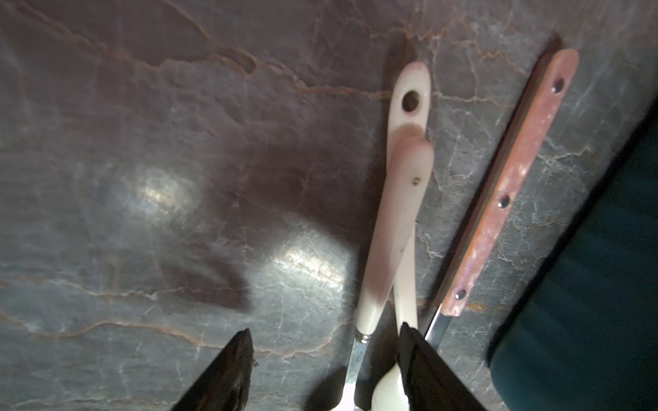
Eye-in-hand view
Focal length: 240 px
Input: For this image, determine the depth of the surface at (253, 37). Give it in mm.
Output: 72 mm
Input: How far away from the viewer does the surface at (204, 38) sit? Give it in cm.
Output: 6.9 cm
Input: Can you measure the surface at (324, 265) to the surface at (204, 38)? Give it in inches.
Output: 3.4 in
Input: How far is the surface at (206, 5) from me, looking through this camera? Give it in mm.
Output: 66 mm
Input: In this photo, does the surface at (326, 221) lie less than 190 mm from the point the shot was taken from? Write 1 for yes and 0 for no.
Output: 1
